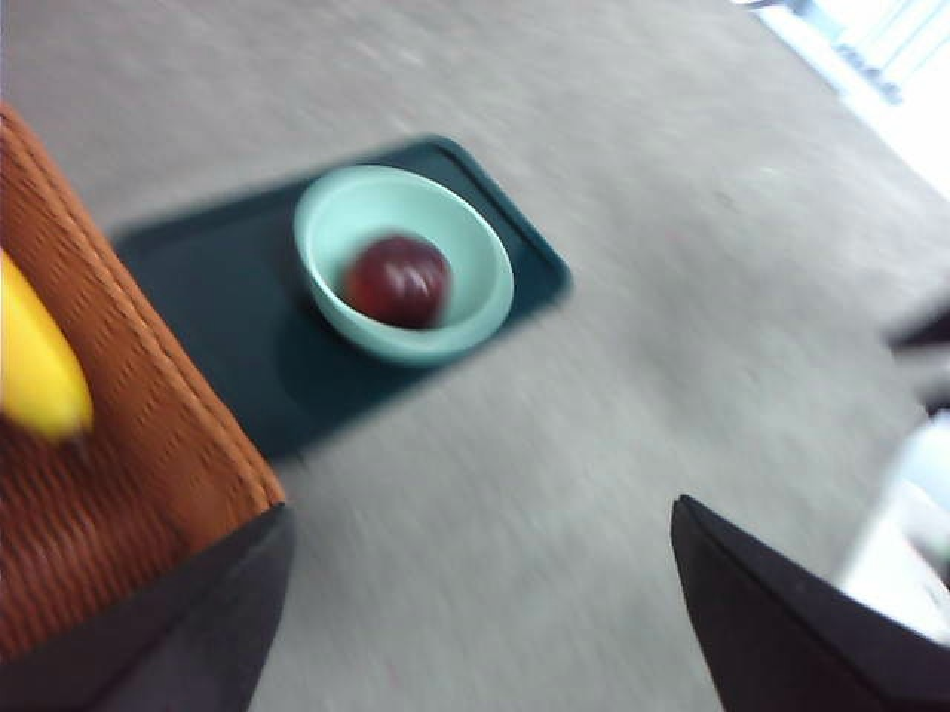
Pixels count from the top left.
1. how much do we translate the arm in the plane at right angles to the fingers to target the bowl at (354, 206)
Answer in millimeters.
left 82 millimetres and up 12 millimetres
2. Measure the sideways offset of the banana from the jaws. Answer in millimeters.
left 185 millimetres
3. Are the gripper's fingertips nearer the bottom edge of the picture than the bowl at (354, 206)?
yes
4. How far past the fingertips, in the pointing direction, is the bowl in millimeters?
316 millimetres
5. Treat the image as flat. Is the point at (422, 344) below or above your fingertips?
above
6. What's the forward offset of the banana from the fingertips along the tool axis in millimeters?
154 millimetres
